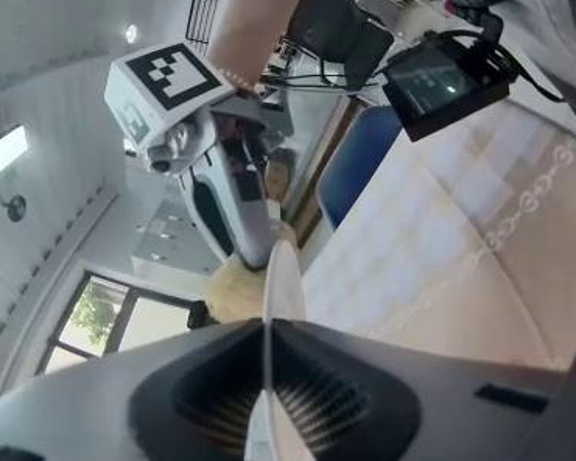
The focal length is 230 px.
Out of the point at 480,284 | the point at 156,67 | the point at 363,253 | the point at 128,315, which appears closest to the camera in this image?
the point at 156,67

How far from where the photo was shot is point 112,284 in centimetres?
273.0

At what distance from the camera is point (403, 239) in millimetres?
383

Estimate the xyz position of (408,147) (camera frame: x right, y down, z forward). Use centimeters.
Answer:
(23.0, -15.2, 40.3)

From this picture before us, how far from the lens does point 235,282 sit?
17.0 centimetres

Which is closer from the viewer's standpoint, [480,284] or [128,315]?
[480,284]

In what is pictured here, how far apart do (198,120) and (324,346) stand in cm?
15.6

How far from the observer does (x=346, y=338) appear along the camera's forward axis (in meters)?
0.08

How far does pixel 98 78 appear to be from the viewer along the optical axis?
1856 millimetres

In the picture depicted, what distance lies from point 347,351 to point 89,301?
371.0 centimetres

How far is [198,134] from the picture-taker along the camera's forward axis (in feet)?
0.50

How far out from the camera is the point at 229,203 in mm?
166

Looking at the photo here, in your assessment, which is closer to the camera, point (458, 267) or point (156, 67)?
point (156, 67)

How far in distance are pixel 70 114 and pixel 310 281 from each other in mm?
2889

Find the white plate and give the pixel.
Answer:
(276,273)

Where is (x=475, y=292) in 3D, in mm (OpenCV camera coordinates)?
(229, 79, 249)

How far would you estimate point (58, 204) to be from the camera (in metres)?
1.97

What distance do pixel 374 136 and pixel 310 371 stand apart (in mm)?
591
